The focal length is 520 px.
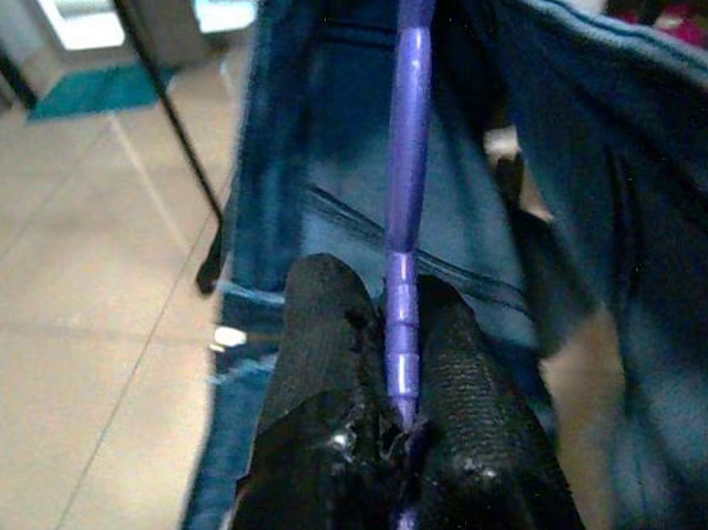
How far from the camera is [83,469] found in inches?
33.63

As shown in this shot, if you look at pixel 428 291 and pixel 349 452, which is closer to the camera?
pixel 349 452

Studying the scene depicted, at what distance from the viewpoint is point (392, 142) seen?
3.18 inches

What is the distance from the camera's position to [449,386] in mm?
62

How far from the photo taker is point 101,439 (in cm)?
87.7

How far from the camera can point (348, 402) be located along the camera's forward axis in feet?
0.208

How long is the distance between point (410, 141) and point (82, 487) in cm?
96.5

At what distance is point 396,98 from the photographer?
0.265 ft

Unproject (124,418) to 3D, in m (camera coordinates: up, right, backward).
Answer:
(-0.269, -0.404, -0.893)

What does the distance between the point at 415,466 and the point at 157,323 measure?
1.013 metres

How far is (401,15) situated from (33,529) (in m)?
1.012

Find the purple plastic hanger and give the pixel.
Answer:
(410, 137)

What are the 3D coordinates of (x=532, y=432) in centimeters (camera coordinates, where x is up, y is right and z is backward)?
(-1.7, 1.8, -5.3)

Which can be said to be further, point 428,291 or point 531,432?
point 428,291

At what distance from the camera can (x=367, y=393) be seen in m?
0.065

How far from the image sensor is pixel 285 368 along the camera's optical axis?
0.221ft
